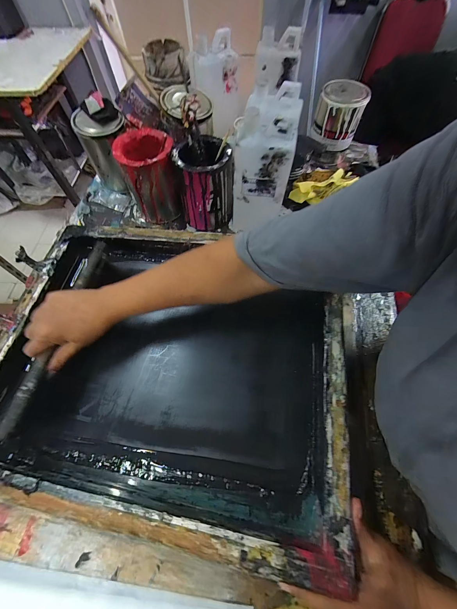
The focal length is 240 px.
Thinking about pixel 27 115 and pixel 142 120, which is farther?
pixel 27 115

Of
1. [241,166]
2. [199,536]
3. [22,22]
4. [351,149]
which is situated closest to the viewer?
[199,536]

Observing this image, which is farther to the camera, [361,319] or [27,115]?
[27,115]

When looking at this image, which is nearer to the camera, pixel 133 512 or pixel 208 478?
pixel 133 512

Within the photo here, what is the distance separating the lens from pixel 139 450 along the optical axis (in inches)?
13.79

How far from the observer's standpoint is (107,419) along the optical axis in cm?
36.7

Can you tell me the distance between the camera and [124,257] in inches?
20.78

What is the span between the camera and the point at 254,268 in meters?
0.312

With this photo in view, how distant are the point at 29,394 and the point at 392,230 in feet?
1.542

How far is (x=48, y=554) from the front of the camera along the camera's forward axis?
0.328 m

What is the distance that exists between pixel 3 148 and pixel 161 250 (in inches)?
78.83

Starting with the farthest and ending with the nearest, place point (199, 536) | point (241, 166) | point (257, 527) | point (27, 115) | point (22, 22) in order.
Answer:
point (22, 22) > point (27, 115) > point (241, 166) > point (257, 527) > point (199, 536)

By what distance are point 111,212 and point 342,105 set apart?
600 millimetres

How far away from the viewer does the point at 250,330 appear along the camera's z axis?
49.5 centimetres

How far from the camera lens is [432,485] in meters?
0.261

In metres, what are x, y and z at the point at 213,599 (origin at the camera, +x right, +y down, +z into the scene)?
(-0.019, 0.374, 0.309)

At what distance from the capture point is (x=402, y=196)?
204 mm

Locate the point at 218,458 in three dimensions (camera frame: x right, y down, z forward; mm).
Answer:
(-14, 210, 334)

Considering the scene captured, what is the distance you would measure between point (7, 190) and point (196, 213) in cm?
209.7

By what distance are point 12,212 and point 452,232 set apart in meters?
2.483

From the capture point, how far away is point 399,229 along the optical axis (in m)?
0.210

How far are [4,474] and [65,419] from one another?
0.083 meters

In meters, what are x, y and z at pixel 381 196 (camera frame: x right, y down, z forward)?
(0.136, -0.096, 0.218)
